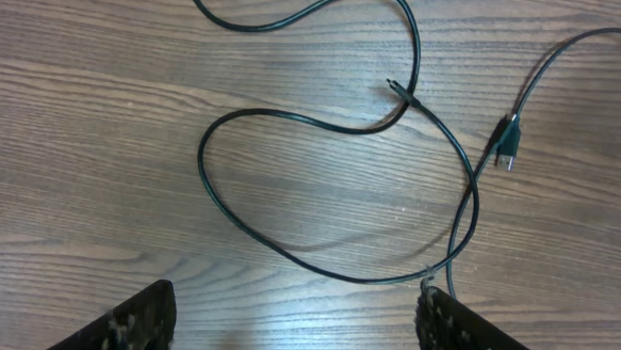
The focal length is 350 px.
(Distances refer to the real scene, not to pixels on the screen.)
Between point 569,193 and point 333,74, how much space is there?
0.26 meters

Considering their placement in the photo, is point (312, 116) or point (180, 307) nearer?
point (312, 116)

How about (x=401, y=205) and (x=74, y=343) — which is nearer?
(x=74, y=343)

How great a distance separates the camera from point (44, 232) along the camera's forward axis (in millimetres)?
325

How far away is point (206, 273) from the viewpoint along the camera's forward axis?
33.9cm

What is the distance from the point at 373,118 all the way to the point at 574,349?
32.9 cm

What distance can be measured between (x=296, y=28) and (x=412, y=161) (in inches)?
6.42

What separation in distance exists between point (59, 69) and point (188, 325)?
0.891 ft

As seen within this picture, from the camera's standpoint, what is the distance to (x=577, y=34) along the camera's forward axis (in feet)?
1.06

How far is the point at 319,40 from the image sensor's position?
312 mm

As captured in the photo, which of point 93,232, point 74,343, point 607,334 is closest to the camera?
point 74,343

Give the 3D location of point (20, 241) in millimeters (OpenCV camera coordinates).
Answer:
(-282, 65, 325)

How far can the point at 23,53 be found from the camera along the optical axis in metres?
0.30

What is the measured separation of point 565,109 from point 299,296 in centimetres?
31.3

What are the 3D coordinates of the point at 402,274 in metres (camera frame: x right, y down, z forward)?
(0.092, 0.100, 0.349)

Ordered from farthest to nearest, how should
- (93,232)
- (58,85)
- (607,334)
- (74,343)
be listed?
(607,334) → (93,232) → (58,85) → (74,343)

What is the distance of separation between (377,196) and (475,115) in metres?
0.12

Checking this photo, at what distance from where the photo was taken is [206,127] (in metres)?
0.32

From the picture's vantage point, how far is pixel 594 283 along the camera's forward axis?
1.182 feet

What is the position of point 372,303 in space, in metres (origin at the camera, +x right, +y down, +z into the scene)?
(0.063, 0.131, 0.352)

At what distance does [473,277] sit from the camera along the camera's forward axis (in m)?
0.35

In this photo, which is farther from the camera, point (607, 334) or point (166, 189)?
point (607, 334)

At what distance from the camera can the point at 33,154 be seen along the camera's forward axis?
12.36 inches
